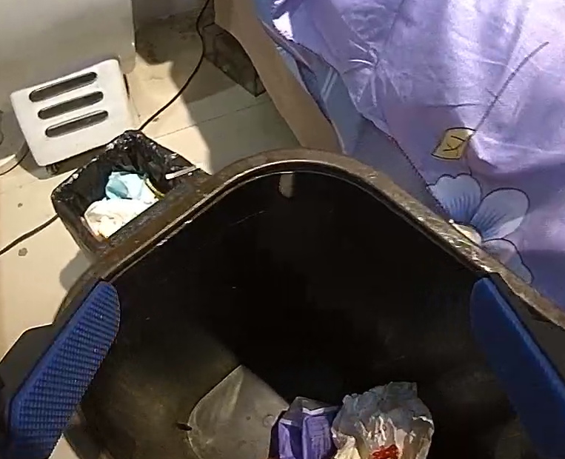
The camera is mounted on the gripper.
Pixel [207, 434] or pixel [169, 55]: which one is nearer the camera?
pixel [207, 434]
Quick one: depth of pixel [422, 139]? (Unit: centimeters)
36.7
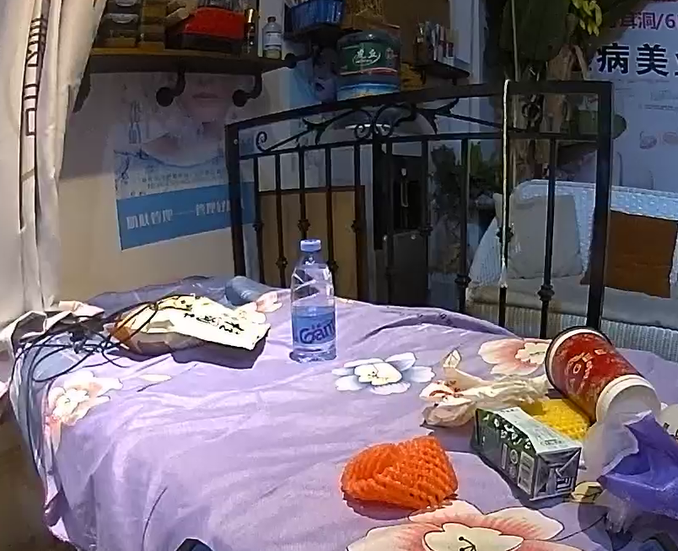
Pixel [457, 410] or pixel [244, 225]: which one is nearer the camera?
pixel [457, 410]
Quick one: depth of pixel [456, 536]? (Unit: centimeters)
30.9
